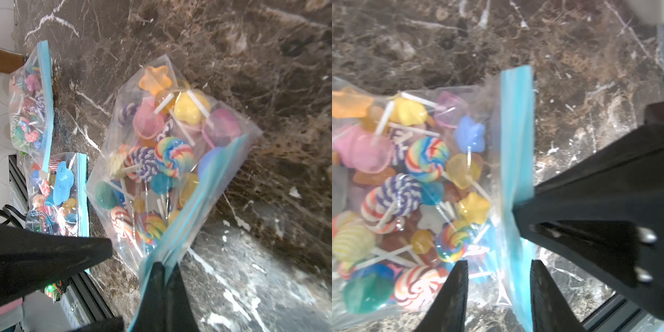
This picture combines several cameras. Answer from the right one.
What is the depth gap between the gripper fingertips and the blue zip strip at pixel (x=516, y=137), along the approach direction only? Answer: ~2.4 centimeters.
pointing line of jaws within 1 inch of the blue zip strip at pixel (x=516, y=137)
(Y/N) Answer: N.
